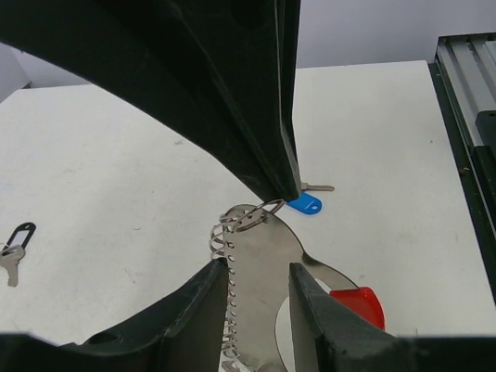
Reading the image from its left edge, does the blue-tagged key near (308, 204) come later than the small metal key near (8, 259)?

Yes.

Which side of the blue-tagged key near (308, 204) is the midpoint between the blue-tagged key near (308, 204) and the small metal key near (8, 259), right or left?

Left.

